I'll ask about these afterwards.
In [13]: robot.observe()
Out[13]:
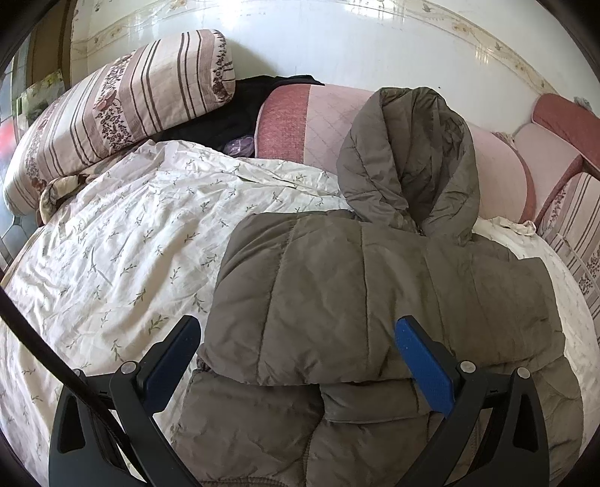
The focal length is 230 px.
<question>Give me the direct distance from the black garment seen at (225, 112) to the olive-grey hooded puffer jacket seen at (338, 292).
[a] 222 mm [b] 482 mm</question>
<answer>[b] 482 mm</answer>
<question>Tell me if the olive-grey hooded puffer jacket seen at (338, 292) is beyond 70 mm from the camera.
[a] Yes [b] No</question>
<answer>[a] Yes</answer>
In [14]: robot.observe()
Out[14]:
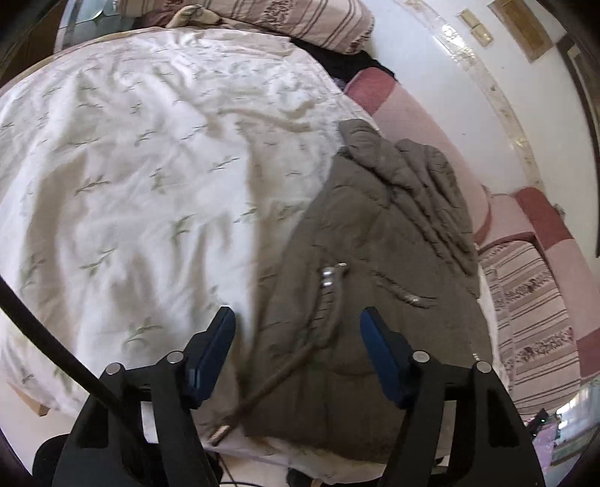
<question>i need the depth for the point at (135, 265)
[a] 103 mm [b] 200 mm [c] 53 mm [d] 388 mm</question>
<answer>[a] 103 mm</answer>
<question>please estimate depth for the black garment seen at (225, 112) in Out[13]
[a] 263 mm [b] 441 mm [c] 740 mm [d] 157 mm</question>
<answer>[b] 441 mm</answer>
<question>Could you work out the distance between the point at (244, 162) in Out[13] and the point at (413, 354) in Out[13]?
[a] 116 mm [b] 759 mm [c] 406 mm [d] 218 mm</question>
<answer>[c] 406 mm</answer>
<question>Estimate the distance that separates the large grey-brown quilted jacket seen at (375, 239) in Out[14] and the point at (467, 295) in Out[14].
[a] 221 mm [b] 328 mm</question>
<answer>[b] 328 mm</answer>
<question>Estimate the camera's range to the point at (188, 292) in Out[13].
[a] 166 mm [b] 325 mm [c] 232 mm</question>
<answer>[c] 232 mm</answer>
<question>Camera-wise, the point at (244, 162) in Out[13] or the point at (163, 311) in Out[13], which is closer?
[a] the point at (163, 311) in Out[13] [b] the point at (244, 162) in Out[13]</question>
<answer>[a] the point at (163, 311) in Out[13]</answer>
